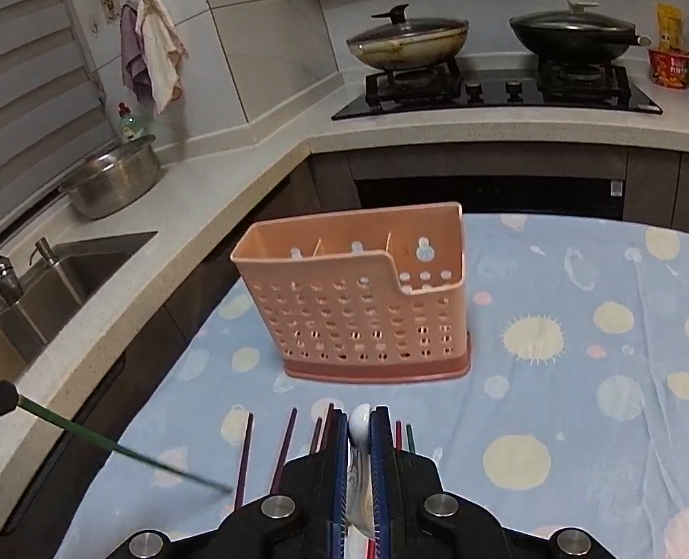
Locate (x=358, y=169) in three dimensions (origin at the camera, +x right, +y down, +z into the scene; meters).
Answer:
(0.030, -0.244, 0.925)

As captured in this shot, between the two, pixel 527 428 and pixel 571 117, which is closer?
pixel 527 428

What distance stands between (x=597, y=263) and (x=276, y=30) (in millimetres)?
996

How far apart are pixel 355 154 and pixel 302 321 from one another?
0.62 m

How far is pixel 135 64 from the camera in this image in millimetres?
859

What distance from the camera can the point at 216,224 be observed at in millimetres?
668

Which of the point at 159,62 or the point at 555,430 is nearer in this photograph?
the point at 555,430

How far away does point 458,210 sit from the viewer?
12.79 inches

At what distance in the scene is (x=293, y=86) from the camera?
1.11m

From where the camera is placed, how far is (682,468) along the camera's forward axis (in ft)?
0.76

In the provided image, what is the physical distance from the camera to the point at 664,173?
65.3 cm

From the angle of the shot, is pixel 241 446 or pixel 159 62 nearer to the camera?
pixel 241 446

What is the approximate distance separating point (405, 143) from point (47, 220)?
0.88m

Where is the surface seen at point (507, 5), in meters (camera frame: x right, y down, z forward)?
(0.471, -0.836, 1.020)

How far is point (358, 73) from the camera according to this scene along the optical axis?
1343 mm

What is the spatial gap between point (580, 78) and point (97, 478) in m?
1.19

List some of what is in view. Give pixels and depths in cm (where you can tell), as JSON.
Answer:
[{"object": "pink perforated utensil holder", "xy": [361, 306], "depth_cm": 33.6}, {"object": "chopstick", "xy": [110, 443]}, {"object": "white ceramic spoon", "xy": [357, 419]}, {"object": "blue planet-print cloth", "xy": [632, 406], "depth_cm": 29.2}]

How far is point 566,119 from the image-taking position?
69.7cm
